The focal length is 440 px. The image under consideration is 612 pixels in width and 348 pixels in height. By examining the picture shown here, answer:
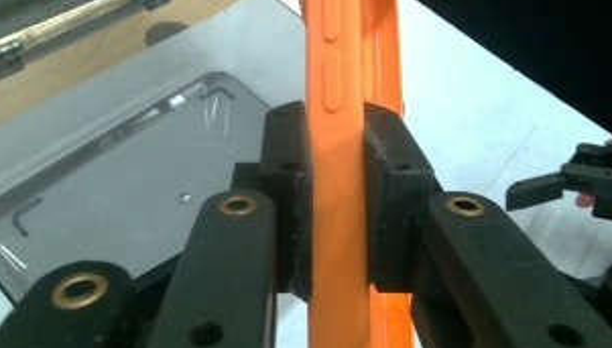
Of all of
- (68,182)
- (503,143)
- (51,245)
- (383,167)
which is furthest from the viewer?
(503,143)

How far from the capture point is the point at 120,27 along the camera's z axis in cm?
28.1

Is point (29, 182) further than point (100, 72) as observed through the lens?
No

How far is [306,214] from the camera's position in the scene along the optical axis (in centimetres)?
8.7

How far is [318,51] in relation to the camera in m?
0.102

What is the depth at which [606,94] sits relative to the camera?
2.320ft

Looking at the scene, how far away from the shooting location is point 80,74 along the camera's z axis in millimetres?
355

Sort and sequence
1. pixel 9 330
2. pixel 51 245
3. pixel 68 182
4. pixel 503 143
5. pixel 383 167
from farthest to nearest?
pixel 503 143 > pixel 68 182 > pixel 51 245 > pixel 383 167 > pixel 9 330

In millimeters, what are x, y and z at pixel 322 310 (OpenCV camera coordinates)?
(3, 27, 87)

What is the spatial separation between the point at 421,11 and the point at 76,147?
383mm

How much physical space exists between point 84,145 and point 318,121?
0.277 meters

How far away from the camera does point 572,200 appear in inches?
15.70

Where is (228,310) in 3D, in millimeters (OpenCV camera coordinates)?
(-10, 17, 56)

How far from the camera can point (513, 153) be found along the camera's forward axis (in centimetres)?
41.2

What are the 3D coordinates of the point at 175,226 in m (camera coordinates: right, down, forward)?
(-0.090, 0.037, 0.303)

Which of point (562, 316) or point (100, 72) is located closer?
point (562, 316)

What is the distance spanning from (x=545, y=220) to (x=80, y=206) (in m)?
0.370

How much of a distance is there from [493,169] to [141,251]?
0.302m

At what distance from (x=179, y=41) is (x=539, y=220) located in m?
0.352

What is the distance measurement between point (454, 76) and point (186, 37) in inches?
10.50

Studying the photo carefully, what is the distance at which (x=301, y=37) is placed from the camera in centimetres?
30.4

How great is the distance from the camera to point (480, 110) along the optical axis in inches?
17.11

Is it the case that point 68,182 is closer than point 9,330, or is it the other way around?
point 9,330
